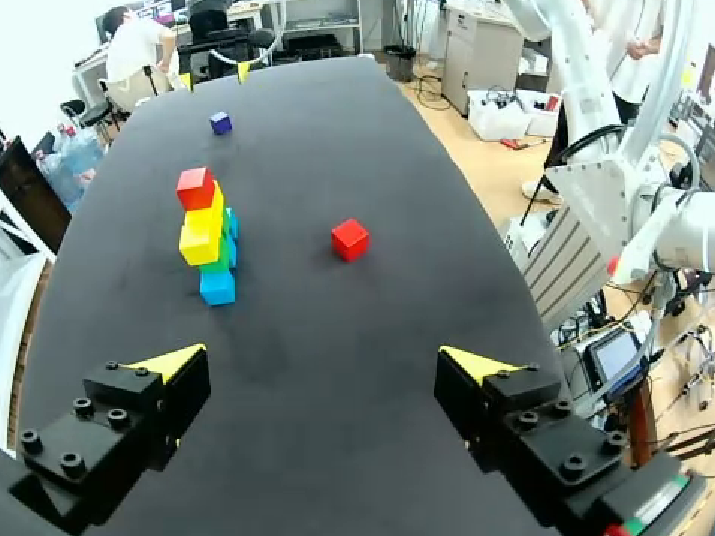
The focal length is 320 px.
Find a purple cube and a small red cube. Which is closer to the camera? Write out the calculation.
Purple cube: pixel (222, 125), depth ≈ 55.7 cm
Small red cube: pixel (352, 237), depth ≈ 34.8 cm
Comparison: 34.8 < 55.7
Answer: small red cube
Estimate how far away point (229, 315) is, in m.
0.329
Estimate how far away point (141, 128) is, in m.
0.651
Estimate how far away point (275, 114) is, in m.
0.594
